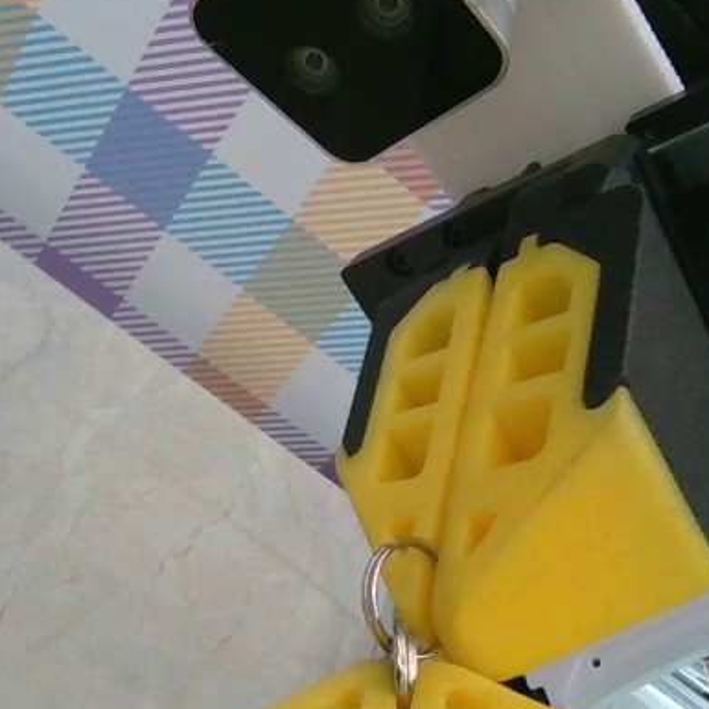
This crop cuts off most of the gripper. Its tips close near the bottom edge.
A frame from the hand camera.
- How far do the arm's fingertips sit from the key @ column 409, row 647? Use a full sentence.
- The key @ column 409, row 647 lies roughly 0.9 cm from the fingertips.
